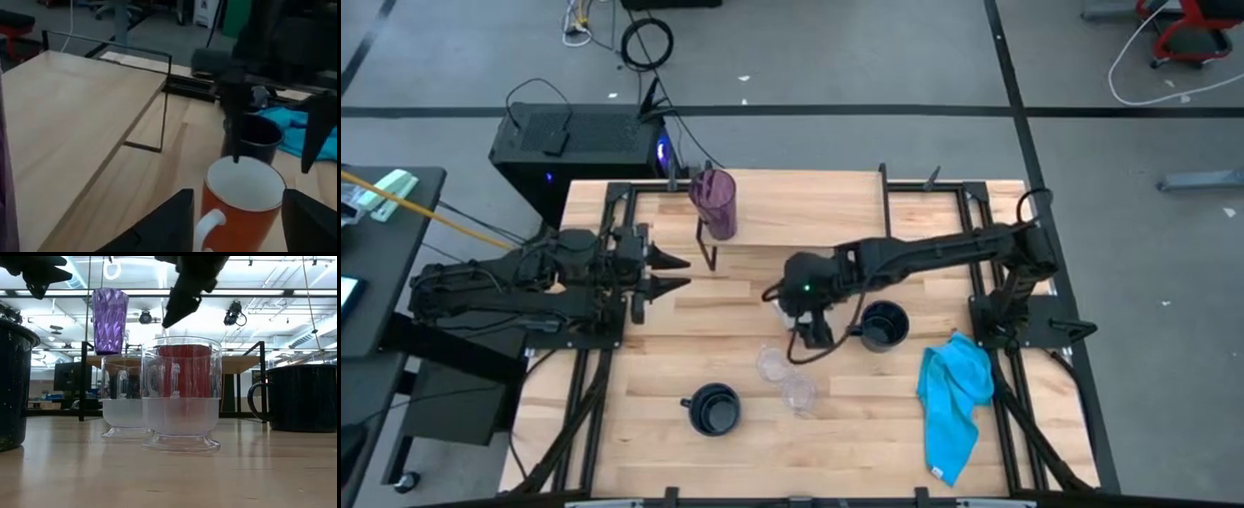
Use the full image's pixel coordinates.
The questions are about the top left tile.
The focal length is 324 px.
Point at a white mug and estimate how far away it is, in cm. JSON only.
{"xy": [241, 213], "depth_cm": 34.1}
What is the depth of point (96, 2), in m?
4.007
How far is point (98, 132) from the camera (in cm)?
35.4
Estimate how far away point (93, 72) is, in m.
0.474
